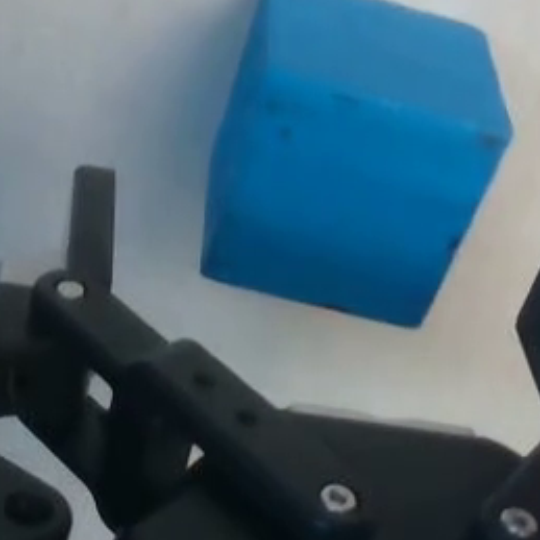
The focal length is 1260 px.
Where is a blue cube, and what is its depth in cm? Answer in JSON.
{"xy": [363, 138], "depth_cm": 24.5}
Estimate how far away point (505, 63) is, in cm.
28.6
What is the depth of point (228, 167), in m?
0.262
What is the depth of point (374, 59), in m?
0.254
